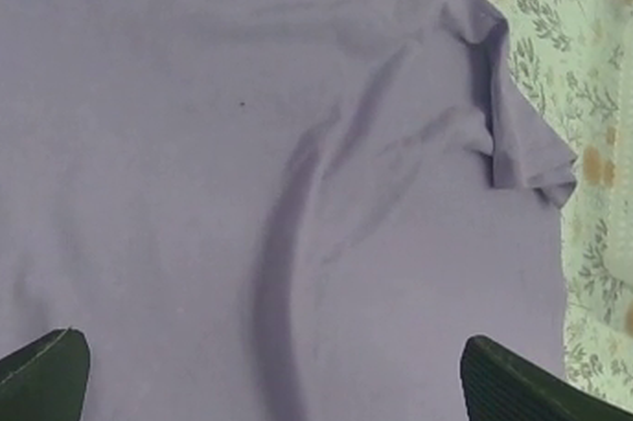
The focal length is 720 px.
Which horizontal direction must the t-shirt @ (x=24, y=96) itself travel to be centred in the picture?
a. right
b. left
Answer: a. right
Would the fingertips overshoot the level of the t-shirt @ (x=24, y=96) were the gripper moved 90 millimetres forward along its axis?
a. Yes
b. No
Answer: b. No
